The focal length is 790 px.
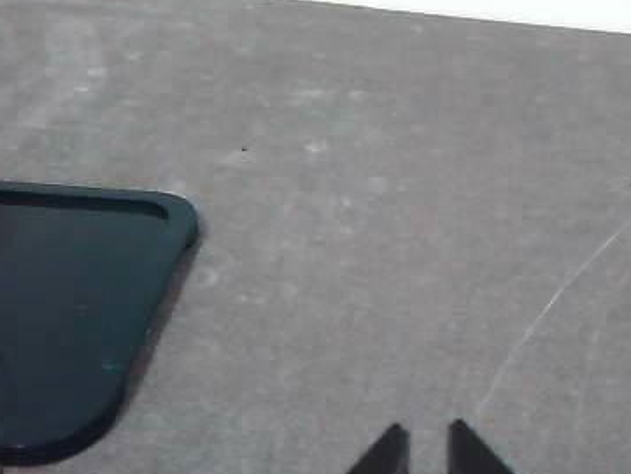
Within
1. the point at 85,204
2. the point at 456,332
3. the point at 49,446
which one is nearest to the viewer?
the point at 49,446

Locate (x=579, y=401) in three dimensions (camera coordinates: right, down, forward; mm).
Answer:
(100, 63, 290)

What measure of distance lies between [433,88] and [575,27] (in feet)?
0.67

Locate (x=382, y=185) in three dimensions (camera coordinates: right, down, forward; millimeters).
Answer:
(36, -28, 428)

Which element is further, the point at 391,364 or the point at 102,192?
the point at 102,192

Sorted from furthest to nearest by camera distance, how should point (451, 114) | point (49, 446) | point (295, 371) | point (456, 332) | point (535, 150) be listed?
1. point (451, 114)
2. point (535, 150)
3. point (456, 332)
4. point (295, 371)
5. point (49, 446)

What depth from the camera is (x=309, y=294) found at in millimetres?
345

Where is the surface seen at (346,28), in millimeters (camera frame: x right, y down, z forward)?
(25, -167, 642)

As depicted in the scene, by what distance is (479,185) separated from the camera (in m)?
0.43

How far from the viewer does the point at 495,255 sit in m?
0.37

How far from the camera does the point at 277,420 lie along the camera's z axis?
0.28 metres

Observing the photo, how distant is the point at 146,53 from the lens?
1.878ft

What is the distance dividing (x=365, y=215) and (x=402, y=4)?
34.5cm

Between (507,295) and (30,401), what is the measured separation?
19.4 cm

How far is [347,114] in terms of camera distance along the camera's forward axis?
502mm

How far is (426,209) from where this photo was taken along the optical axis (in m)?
0.41

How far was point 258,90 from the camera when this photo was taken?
20.78 inches

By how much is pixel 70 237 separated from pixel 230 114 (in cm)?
15.5

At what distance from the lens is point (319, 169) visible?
441 mm

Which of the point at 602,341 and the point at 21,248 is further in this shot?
the point at 21,248

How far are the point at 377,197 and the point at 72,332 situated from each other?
17.0cm

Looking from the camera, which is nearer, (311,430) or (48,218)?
(311,430)

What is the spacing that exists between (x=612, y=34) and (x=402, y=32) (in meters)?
0.19
